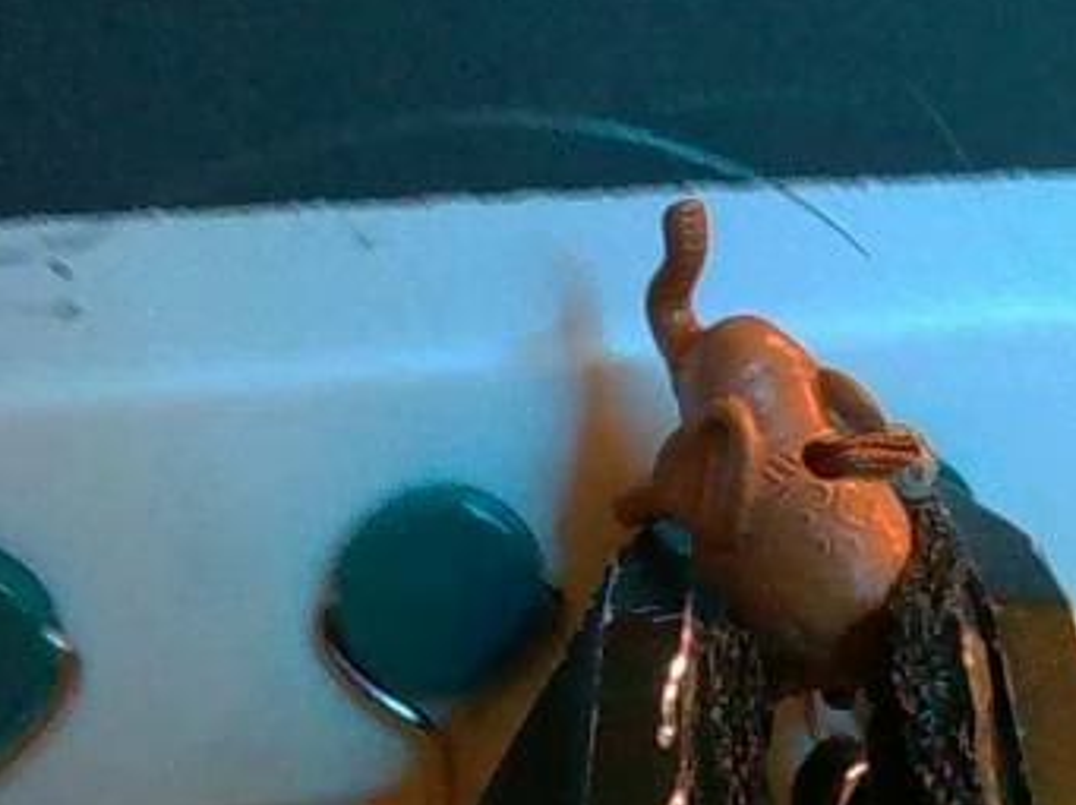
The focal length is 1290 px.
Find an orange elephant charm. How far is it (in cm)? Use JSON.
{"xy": [784, 468], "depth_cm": 9.1}
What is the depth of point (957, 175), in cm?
13.5
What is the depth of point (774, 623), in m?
0.088
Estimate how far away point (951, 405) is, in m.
0.133
